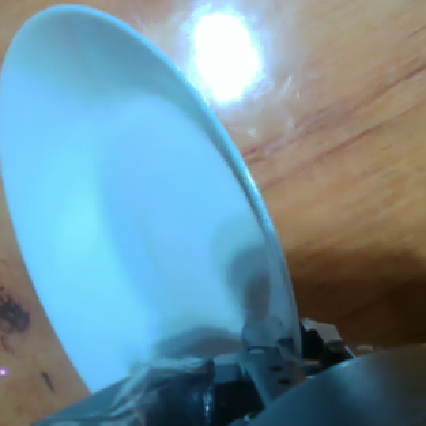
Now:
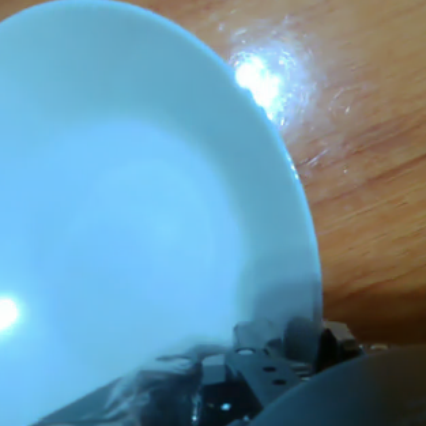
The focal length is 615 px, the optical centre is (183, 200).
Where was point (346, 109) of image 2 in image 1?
[296, 96]
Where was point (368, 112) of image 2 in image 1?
[315, 96]
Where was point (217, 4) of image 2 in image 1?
[177, 8]
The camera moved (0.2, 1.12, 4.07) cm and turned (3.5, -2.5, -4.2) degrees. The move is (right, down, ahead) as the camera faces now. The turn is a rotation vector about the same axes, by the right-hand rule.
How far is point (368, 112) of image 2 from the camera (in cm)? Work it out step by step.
Same point in image 1: (315, 96)
Lens distortion: small
With the camera's turn undone = (315, 96) rotated by (-3.5, 2.5, 4.2) degrees = (348, 144)
Shift in y = 144 - 112 = 32 px
Pixels from centre = 144 - 200 = -56 px
Depth = (focal length * move down - pixels from centre * move ahead) / shift = (615 * 1.12 - (-56) * 4.07) / 32 = (688.8 - (-227.92)) / 32 = 916.72 / 32 = 28.6 cm
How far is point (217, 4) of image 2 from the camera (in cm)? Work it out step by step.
Same point in image 1: (177, 8)
Lens distortion: small
With the camera's turn undone = (177, 8) rotated by (-3.5, 2.5, 4.2) degrees = (216, 49)
Shift in y = 49 - 4 = 45 px
Pixels from centre = 49 - 200 = -151 px
Depth = (focal length * move down - pixels from centre * move ahead) / shift = (615 * 1.12 - (-151) * 4.07) / 45 = (688.8 - (-614.57)) / 45 = 1303.37 / 45 = 29.0 cm
